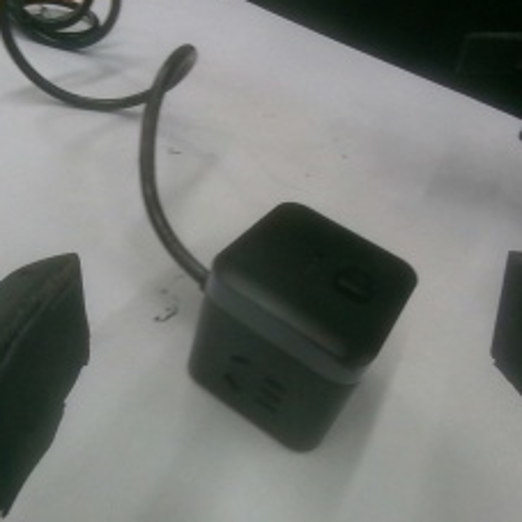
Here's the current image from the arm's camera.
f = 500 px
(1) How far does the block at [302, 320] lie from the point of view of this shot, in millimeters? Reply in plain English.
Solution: From the lens, the block at [302, 320] is about 151 mm away.
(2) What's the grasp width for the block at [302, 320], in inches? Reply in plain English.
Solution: The physical width of the block at [302, 320] comes out to 2.2 in.
